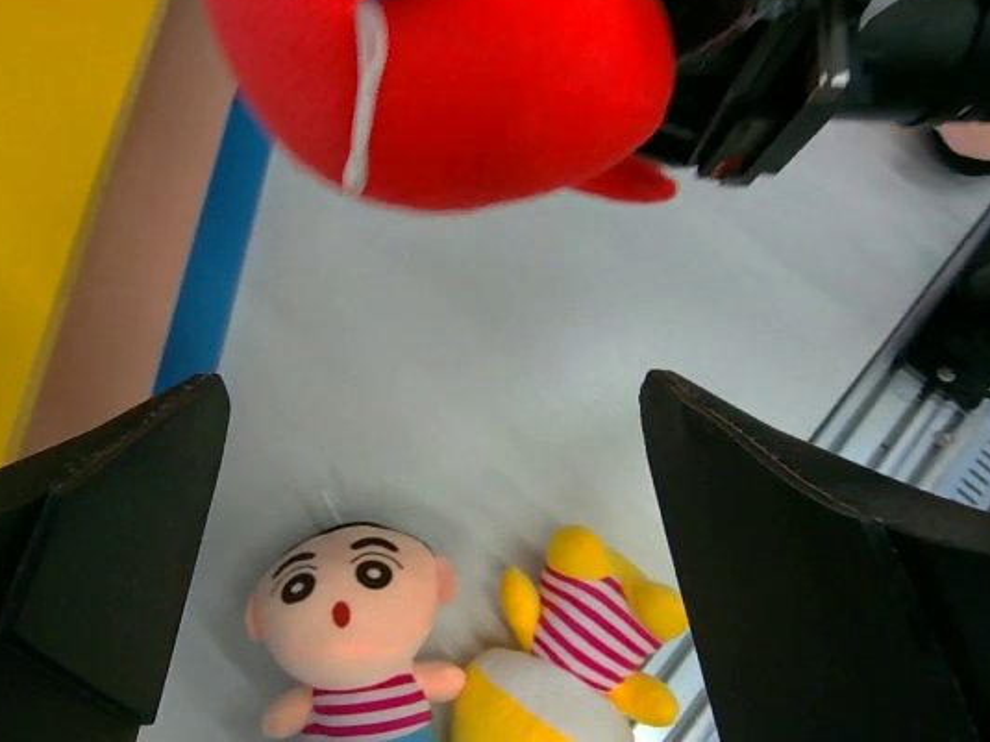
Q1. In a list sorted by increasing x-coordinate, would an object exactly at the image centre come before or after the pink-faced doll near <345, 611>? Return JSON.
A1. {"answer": "after"}

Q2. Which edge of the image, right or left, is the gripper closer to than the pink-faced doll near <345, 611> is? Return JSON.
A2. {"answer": "right"}

